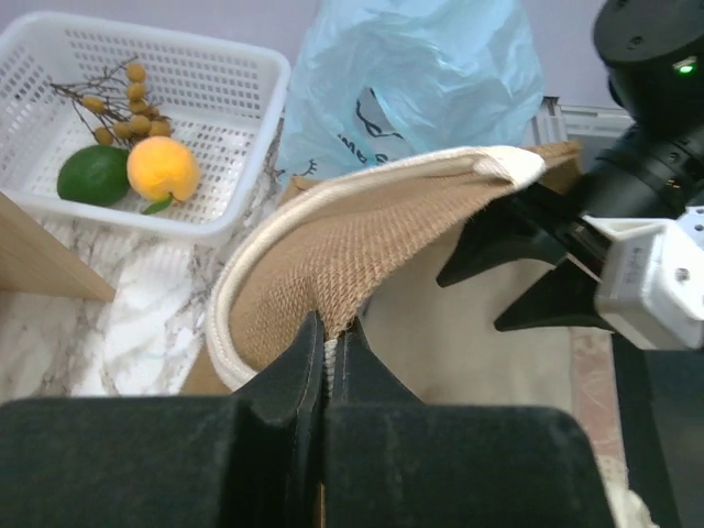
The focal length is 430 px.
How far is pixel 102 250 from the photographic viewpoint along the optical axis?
50.8cm

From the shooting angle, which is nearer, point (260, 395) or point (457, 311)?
point (260, 395)

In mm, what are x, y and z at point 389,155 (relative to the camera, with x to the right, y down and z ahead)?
(39, -126, 476)

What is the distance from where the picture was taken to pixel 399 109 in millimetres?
426

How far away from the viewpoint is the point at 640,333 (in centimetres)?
19.5

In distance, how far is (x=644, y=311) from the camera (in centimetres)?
18.0

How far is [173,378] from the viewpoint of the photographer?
448mm

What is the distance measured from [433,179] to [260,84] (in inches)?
16.84

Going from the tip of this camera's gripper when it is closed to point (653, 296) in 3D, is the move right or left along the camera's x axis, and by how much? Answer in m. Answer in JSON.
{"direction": "right", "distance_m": 0.132}

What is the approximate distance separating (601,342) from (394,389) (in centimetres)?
46.4

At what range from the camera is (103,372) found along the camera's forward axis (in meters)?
0.45

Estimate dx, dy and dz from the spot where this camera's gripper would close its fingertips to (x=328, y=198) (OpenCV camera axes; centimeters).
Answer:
(-0.5, -4.8, 3.2)

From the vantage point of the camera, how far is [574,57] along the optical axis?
577 mm

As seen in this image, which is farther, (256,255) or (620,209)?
(620,209)

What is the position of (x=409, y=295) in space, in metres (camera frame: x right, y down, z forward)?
(0.057, 0.027, 0.449)

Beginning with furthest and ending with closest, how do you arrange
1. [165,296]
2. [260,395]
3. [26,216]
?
[165,296], [26,216], [260,395]

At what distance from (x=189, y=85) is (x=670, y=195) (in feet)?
1.81

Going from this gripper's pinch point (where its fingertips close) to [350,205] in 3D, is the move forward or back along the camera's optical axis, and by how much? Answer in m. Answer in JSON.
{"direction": "forward", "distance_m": 0.036}

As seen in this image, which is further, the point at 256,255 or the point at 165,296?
the point at 165,296

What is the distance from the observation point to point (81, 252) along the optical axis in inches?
19.90

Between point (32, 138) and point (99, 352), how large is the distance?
31.0 cm

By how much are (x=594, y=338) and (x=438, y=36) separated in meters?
0.35

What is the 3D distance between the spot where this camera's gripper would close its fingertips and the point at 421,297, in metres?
0.31

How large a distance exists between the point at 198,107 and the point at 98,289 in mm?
283

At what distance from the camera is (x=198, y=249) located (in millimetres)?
514

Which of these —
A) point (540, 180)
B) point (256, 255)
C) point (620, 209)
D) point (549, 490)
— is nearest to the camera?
point (549, 490)

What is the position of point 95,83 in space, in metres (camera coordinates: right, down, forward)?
(-0.339, -0.243, 0.556)
